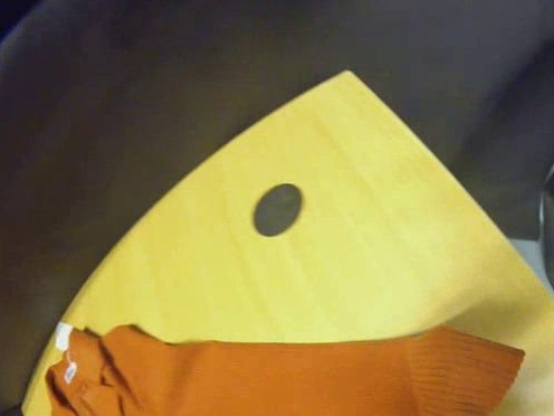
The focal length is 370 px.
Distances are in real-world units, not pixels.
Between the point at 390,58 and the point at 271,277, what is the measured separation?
279mm

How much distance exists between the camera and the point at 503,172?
0.588 m

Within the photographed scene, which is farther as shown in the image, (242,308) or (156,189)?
(156,189)

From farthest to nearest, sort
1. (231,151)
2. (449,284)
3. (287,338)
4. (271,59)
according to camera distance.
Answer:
(231,151)
(271,59)
(287,338)
(449,284)

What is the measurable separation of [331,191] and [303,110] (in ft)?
0.473

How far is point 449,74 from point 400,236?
0.257m

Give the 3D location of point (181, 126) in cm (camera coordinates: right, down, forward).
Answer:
(-11.9, -10.6, 40.1)

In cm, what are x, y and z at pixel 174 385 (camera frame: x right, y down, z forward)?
(-12.1, 17.9, 31.2)

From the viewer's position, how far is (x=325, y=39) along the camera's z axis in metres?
0.326

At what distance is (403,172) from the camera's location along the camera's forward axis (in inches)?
11.29

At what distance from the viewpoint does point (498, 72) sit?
14.39 inches

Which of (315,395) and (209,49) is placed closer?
(315,395)

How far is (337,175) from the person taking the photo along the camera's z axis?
12.81 inches

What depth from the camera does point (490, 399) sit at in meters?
0.123

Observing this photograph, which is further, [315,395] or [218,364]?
[218,364]

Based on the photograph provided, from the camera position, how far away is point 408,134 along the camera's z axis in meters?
0.303

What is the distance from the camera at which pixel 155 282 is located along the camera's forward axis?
0.409m

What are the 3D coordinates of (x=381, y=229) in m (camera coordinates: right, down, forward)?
(0.082, 0.019, 0.272)

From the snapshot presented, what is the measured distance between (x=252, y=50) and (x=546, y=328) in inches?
14.64

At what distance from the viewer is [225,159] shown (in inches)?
17.26

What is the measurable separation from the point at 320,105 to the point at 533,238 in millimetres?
898

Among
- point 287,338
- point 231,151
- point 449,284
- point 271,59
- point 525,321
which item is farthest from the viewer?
point 231,151

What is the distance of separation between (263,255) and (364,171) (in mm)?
123
